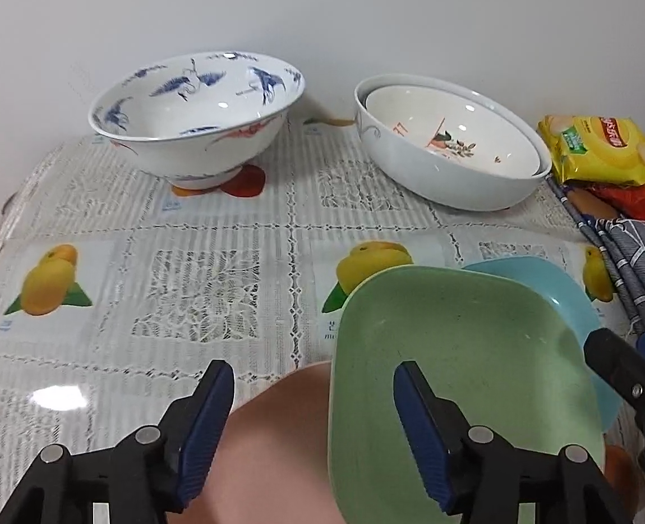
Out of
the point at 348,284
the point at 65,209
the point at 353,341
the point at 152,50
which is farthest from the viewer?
the point at 152,50

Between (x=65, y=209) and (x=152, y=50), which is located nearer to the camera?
(x=65, y=209)

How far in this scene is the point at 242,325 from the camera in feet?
0.654

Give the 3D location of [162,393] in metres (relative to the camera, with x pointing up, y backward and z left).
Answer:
(-0.072, -0.167, 0.089)

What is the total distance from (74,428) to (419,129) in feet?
1.320

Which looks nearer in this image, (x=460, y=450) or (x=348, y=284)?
(x=460, y=450)

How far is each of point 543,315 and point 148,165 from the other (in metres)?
0.271

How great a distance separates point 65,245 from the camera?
22.2 cm

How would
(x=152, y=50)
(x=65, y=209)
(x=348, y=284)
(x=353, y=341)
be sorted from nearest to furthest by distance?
(x=353, y=341)
(x=348, y=284)
(x=65, y=209)
(x=152, y=50)

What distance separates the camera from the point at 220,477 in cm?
13.7

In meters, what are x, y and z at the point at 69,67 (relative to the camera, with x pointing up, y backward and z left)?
(0.229, -0.267, 0.284)

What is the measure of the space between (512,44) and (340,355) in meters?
0.417

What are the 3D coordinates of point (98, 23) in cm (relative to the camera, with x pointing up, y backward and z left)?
(25.8, -24.2, 23.3)

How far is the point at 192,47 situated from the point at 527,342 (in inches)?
15.32

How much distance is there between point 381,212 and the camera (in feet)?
0.911

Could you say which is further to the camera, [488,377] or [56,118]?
[56,118]

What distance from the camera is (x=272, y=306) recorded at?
0.209 metres

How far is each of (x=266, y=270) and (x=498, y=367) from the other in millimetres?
155

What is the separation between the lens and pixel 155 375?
17.3 cm

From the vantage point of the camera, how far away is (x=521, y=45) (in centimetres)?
31.0

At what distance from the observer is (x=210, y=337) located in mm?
192

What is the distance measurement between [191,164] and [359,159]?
170 mm

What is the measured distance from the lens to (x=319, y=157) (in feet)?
1.057
